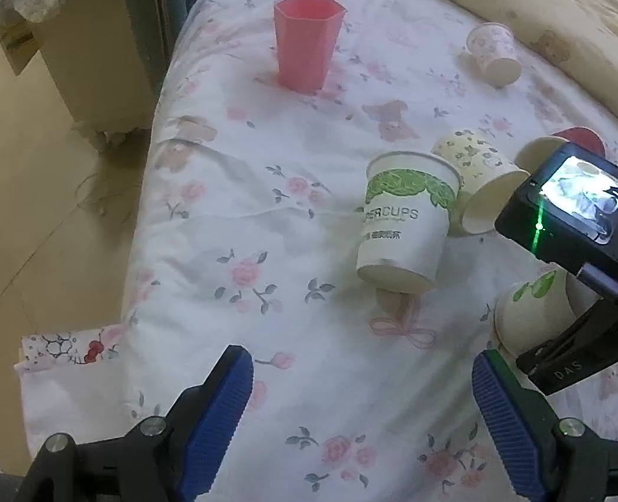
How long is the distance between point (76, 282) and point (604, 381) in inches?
39.12

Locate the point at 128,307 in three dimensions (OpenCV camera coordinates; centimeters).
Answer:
(-13.2, 3.9, 23.9)

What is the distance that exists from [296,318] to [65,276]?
32.09 inches

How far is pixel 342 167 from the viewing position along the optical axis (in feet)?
1.019

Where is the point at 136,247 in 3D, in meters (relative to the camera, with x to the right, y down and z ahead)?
(-0.136, -0.003, 0.265)

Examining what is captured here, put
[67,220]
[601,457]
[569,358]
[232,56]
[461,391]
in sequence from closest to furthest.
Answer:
[601,457]
[569,358]
[461,391]
[232,56]
[67,220]

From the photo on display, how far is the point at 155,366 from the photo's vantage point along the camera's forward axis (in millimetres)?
210

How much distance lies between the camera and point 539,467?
0.057 meters

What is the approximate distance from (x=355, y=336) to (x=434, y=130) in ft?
0.756

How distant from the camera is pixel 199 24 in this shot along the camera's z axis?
0.395 meters

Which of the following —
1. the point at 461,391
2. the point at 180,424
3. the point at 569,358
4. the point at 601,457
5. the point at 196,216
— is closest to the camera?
the point at 601,457

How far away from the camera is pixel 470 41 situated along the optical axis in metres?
0.402

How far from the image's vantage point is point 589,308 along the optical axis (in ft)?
0.505

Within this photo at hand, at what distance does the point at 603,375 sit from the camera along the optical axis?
22.1 cm

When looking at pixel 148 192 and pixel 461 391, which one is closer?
pixel 461 391

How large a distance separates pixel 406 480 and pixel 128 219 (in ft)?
2.830

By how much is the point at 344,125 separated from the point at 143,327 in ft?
0.822

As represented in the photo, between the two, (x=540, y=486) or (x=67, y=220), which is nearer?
(x=540, y=486)

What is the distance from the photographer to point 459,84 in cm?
39.0

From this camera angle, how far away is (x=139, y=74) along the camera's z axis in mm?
682

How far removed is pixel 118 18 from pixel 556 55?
0.779 meters

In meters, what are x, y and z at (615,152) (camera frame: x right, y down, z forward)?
(0.394, -0.135, 0.337)

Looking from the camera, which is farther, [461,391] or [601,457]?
[461,391]
